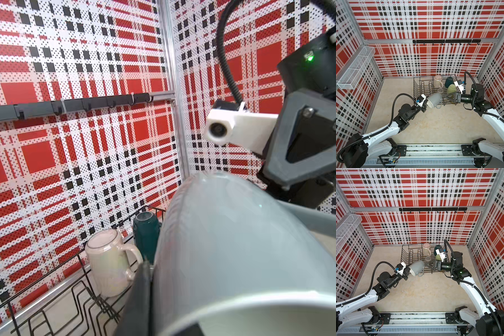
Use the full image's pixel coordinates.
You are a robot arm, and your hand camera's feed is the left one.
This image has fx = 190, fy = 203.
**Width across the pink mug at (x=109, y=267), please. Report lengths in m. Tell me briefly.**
Around 0.115 m, I'd say.

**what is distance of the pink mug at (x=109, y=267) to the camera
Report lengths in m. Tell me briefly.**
About 0.417 m.

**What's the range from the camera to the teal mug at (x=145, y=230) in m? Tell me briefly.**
Approximately 0.492 m.

